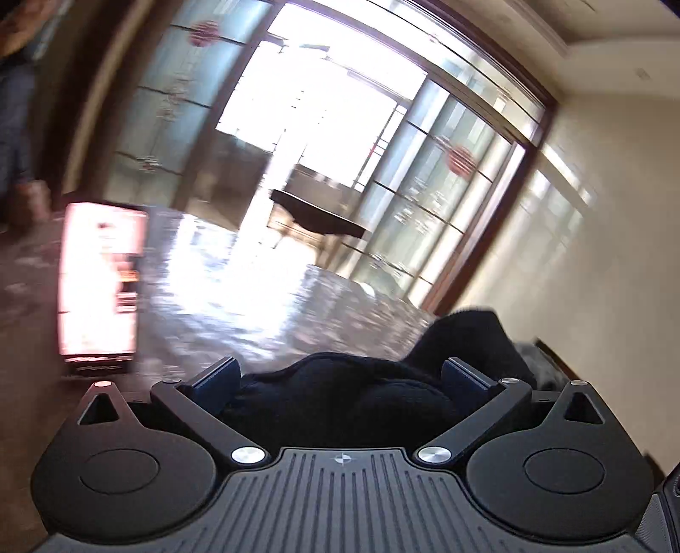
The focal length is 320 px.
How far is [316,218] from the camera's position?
4.488ft

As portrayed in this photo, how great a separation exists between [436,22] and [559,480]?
310.6cm

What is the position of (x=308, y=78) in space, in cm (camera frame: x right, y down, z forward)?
(-27.1, -172.9, 226.9)

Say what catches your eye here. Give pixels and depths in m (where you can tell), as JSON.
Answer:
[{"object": "glossy marbled floor", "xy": [238, 297], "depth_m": 0.538}, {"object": "bunched dark garment", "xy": [352, 395]}, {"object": "glowing pinkish panel", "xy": [101, 281], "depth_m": 0.226}, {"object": "dark low table", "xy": [318, 212]}, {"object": "cream wall", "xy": [594, 212], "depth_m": 1.675}]

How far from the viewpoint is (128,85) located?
1.918 m

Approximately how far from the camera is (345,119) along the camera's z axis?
2.446 m

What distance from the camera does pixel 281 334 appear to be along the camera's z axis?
0.500m

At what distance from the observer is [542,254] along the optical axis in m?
2.088

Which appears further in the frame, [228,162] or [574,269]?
[228,162]

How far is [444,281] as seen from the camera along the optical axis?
2.868m

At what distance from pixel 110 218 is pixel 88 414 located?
0.231 meters

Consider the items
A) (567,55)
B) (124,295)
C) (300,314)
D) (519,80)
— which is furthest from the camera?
(519,80)

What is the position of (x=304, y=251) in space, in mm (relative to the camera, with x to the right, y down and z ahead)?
(-299, -276, 2633)

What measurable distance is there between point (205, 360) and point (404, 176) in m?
2.471

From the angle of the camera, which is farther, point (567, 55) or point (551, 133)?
point (551, 133)

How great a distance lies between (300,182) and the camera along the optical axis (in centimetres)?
263.2

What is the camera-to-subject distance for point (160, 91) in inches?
82.25

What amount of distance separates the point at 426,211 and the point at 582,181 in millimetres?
1379
